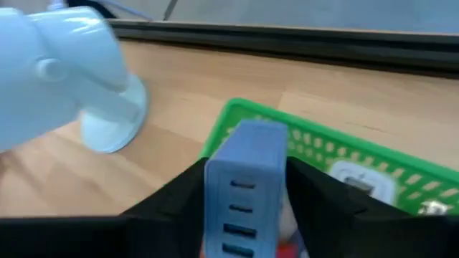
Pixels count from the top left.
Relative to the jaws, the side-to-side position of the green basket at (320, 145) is 0.042 meters to the right.
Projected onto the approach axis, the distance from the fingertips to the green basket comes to 0.025 meters.
